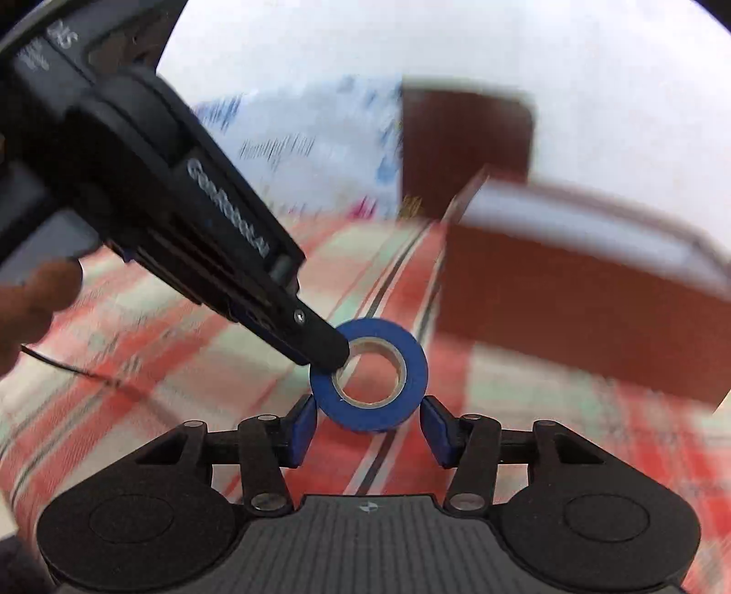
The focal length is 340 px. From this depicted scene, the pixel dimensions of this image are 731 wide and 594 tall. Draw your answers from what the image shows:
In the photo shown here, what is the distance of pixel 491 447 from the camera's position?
0.078 meters

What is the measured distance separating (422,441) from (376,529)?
0.432 ft

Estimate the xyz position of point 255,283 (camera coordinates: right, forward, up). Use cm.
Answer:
(-3.1, 8.6, 1.0)

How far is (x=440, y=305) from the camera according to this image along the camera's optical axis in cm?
25.2

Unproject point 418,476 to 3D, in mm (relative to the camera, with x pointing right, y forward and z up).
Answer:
(23, 156, -76)

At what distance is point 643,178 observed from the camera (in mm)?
391

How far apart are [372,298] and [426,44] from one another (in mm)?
448

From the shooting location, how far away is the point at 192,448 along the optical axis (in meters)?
0.073

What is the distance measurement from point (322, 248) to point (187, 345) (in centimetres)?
22.9

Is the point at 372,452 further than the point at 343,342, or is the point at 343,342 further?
the point at 372,452

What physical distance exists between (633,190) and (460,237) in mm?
457

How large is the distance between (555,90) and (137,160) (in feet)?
1.889

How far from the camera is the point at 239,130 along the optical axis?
21.91 inches

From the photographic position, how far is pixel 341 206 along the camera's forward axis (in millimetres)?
575

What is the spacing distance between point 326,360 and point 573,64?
0.581 metres

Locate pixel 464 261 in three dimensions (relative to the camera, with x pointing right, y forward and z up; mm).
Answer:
(63, 223, 42)

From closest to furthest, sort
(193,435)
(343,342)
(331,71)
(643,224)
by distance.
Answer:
(193,435)
(343,342)
(643,224)
(331,71)

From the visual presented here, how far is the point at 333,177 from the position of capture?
55.2 cm

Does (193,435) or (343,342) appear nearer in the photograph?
(193,435)

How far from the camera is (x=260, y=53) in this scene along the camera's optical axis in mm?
484

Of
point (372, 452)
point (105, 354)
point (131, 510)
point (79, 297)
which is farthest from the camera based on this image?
point (79, 297)

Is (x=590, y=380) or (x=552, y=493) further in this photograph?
(x=590, y=380)

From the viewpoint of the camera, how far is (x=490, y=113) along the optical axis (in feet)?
1.391
